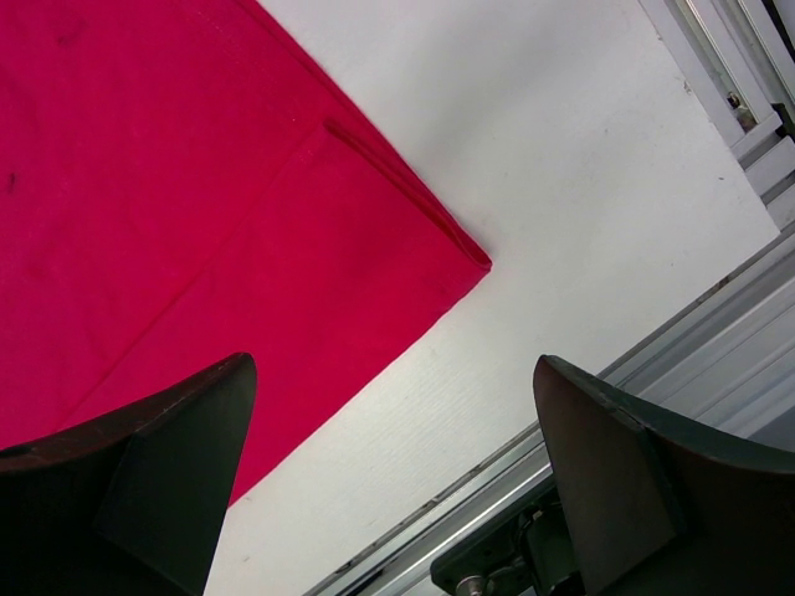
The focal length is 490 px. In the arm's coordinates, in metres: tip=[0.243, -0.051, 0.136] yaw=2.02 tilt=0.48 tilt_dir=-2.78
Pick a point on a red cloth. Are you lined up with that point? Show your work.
Red cloth: at (205, 205)
Going straight down, the gripper lands at: (378, 241)
Error right in the image ≈ -0.092 m
Error up in the image ≈ 0.020 m
Image right, in the arm's axes = (cos(yaw), sin(yaw)) = (cos(2.02), sin(2.02)) = (-0.434, 0.901)
Image up, in the arm's axes = (-sin(yaw), cos(yaw)) = (-0.901, -0.434)
Move = error right · image right + error up · image up = -0.092 · (-0.434, 0.901) + 0.020 · (-0.901, -0.434) = (0.022, -0.092) m
New position = tip + move = (0.243, -0.051) + (0.022, -0.092) = (0.265, -0.143) m
Distance to move = √(0.022² + (-0.092)²) = 0.095 m
Lined up (within 0.02 m)? 0.095 ≥ 0.02, so no
